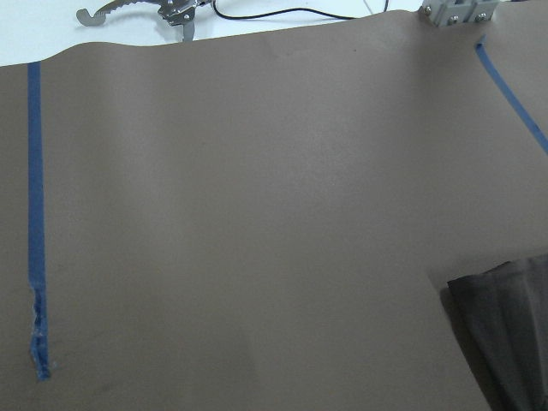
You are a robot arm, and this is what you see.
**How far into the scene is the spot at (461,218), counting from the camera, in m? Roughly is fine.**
0.29m.

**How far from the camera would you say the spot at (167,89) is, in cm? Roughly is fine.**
33cm.

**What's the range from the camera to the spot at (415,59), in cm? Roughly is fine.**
37cm.

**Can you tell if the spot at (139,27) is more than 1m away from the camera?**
No.

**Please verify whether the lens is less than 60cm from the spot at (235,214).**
Yes.

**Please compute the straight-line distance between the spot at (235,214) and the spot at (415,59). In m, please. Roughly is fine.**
0.23m.

